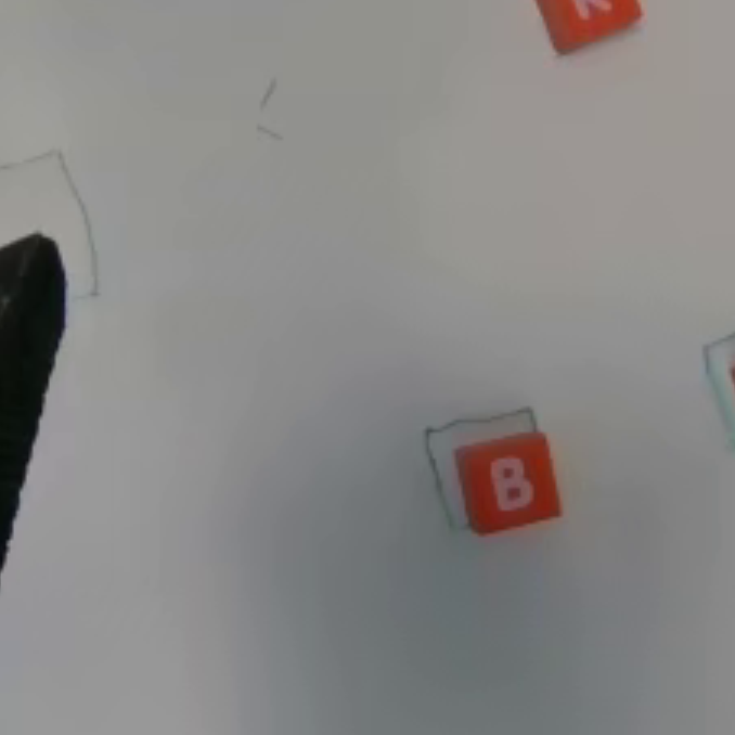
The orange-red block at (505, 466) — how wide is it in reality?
1.3 inches
